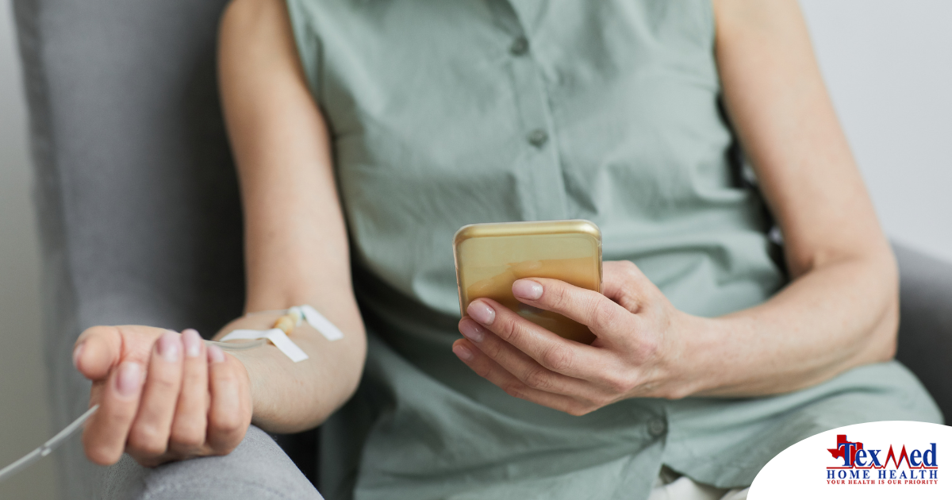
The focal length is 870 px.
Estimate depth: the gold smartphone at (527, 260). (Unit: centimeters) It's about 41.0 cm away.
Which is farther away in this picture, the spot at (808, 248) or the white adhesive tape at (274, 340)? The spot at (808, 248), I'd say.
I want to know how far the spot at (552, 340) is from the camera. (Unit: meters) Somewhere near 0.426 m.
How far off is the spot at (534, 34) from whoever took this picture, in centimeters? The spot at (534, 34) sits about 58.1 cm away.
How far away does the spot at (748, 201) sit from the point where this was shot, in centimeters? Roughly 62.2 cm from the viewpoint.
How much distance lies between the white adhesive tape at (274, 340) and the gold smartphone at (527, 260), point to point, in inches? They're about 6.3 in apart.
